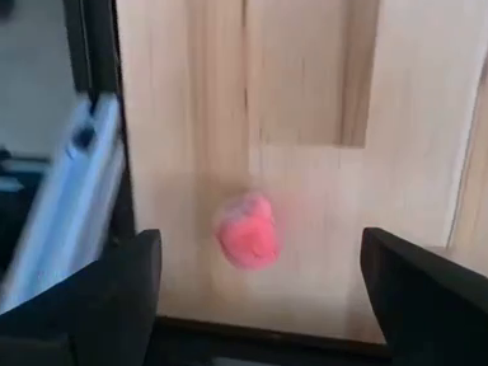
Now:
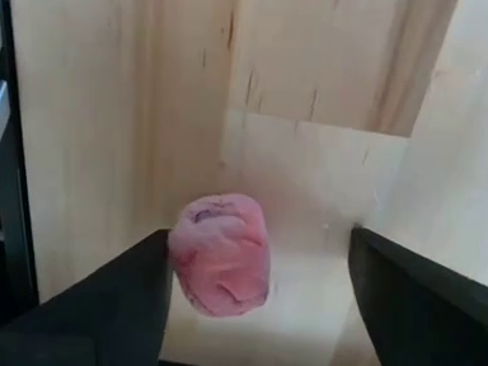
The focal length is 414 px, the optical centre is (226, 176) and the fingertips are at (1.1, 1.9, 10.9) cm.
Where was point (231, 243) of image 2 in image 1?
[249, 218]
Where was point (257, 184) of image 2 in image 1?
[272, 192]
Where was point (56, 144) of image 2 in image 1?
[150, 173]
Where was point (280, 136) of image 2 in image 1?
[283, 158]
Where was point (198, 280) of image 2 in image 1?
[230, 243]
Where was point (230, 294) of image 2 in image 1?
[252, 250]
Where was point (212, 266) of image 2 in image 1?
[237, 232]
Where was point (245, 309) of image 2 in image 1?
[264, 262]
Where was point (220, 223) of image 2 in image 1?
[242, 208]
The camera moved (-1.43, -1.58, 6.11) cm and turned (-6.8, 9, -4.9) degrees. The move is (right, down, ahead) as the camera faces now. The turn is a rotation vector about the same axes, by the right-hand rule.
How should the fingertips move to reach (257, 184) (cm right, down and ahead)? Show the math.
In image 1: (272, 192)
Lens distortion: small
Corrected for the turn = (272, 192) rotated by (6.8, -9, 4.9) degrees = (207, 144)
Parallax in x = 207 - 257 = -50 px
Pixels from centre = 207 - 226 = -19 px
Depth = (focal length * move right - pixels from centre * move ahead) / parallax = (414 * (-1.43) - (-19) * 6.11) / (-50) = (-592.02 - (-116.09)) / (-50) = -475.93 / (-50) = 9.5 cm
Right of the camera = (x - centre x) * depth / focal length = (257 - 226) * 9.5 / 414 = 0.7 cm
Down from the camera = (y - centre y) * depth / focal length = (184 - 176) * 9.5 / 414 = 0.2 cm
From the fingertips = (right, down, depth) - fingertips = (0.7, 0.2, 9.5) - (1.1, 1.9, 10.9) = (-0.4, -1.7, -1.4) cm
Between the fingers? no
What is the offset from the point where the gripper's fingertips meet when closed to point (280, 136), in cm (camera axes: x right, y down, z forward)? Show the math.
In image 1: (283, 158)
Lens distortion: small
Corrected for the turn = (283, 158) rotated by (6.8, -9, 4.9) degrees = (221, 111)
Parallax in x = 221 - 280 = -59 px
Pixels from centre = 221 - 226 = -5 px
Depth = (focal length * move right - pixels from centre * move ahead) / parallax = (414 * (-1.43) - (-5) * 6.11) / (-59) = (-592.02 - (-30.55)) / (-59) = -561.47 / (-59) = 9.5 cm
Right of the camera = (x - centre x) * depth / focal length = (280 - 226) * 9.5 / 414 = 1.2 cm
Down from the camera = (y - centre y) * depth / focal length = (136 - 176) * 9.5 / 414 = -0.9 cm
From the fingertips = (right, down, depth) - fingertips = (1.2, -0.9, 9.5) - (1.1, 1.9, 10.9) = (0.1, -2.8, -1.4) cm
Between the fingers? no
